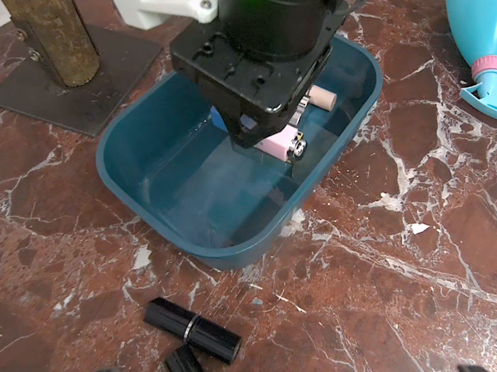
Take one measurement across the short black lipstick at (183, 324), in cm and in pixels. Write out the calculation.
Real span ≈ 7.8 cm
Edges: (146, 306), (238, 352)
Apparent span = √((238 - 146)² + (352 - 306)²) = 103 px
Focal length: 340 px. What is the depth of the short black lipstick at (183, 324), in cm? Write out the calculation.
Depth = focal length × real span / apparent span = 340 × 7.8 / 103 = 25.7 cm
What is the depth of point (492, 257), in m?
0.30
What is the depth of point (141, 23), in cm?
22.1
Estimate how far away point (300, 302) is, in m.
0.28
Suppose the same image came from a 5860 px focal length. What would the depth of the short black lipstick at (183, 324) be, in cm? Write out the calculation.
Depth = focal length × real span / apparent span = 5860 × 7.8 / 103 = 443.8 cm
